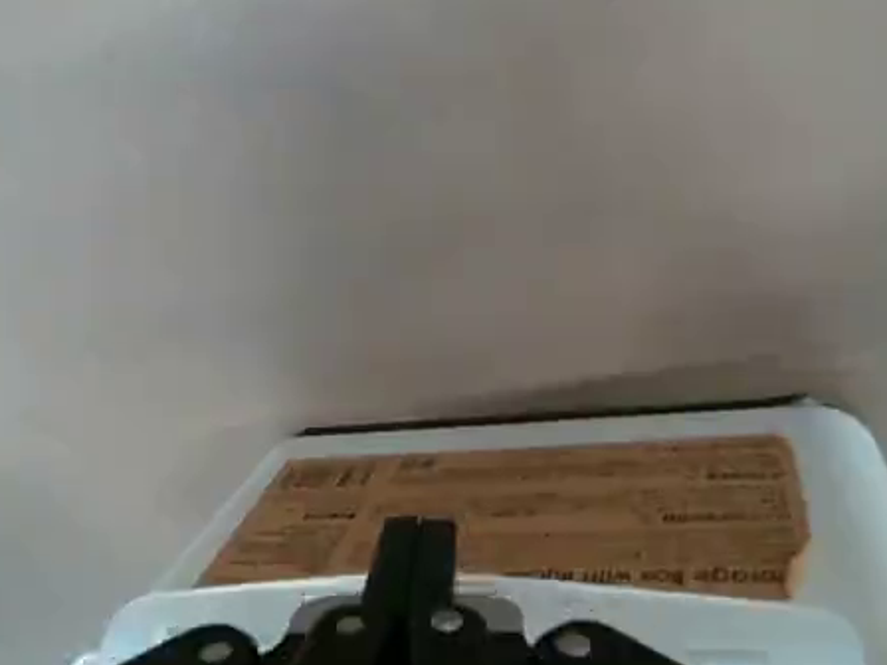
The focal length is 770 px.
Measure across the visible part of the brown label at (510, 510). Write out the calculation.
True size ~ 15.2 cm
Opposite edges: (256, 504), (804, 518)
Apparent size = sqrt((804 - 256)**2 + (518 - 504)**2) = 548 px
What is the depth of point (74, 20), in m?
0.23
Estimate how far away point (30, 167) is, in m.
0.25
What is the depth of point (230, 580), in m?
0.20
